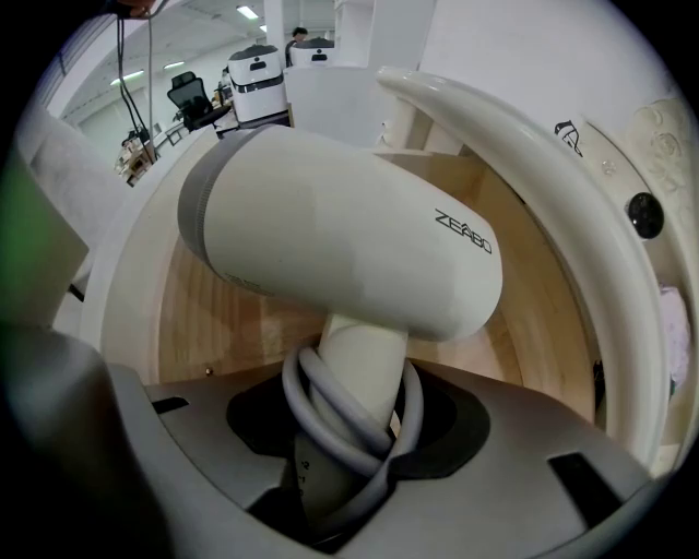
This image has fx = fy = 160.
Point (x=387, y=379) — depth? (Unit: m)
About 0.065m
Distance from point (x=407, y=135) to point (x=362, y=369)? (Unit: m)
About 0.241m
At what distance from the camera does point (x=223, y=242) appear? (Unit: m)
About 0.046m
